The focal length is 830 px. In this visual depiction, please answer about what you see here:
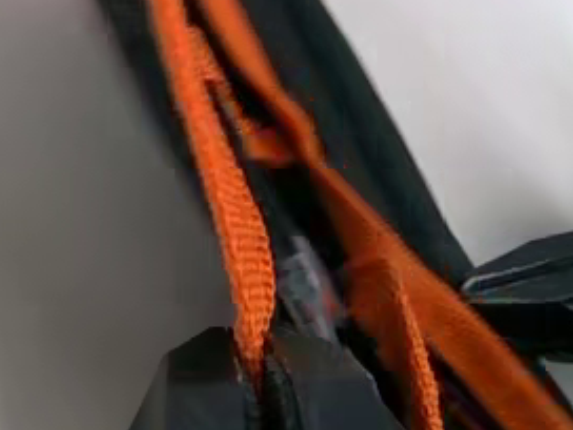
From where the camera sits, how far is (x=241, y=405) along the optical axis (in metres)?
0.07

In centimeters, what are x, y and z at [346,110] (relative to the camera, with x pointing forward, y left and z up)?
(18.8, -1.3, 2.3)

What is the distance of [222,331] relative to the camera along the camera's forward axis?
0.09 meters

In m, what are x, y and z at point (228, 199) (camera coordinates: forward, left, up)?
(0.098, 0.007, 0.002)

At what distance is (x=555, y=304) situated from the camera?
0.629ft

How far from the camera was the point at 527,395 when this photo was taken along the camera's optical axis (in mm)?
172

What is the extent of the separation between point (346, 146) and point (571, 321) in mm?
66

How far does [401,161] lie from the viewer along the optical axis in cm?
18.9

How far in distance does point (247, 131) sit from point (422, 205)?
0.167 feet

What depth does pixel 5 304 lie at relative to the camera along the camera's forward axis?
145mm

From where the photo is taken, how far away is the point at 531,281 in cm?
19.7

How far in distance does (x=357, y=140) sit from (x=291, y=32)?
0.095 feet

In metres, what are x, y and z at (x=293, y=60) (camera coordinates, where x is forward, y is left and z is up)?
(0.185, -0.001, 0.034)

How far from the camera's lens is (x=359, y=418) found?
2.85 inches

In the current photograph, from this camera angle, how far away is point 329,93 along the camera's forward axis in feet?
0.62
